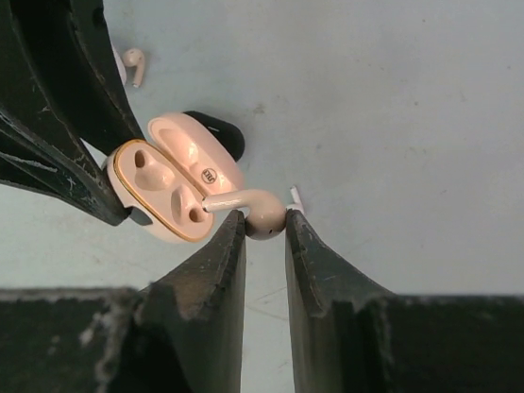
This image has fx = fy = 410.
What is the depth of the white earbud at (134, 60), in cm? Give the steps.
True span ≈ 2.5 cm
Opposite edges: (129, 49), (142, 77)
Span in the image = √((142 − 129)² + (77 − 49)²) = 31 px
Distance from the camera = focal length × true span ÷ span in the image = 410 × 2.5 ÷ 31 = 33.1 cm
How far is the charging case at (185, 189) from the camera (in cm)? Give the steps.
True span ≈ 4.7 cm
Opposite edges: (141, 139), (212, 220)
Span in the image = √((212 − 141)² + (220 − 139)²) = 108 px
Distance from the camera = focal length × true span ÷ span in the image = 410 × 4.7 ÷ 108 = 17.8 cm
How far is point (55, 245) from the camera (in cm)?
31.9
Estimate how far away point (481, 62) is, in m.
0.498
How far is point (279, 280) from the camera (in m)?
0.383
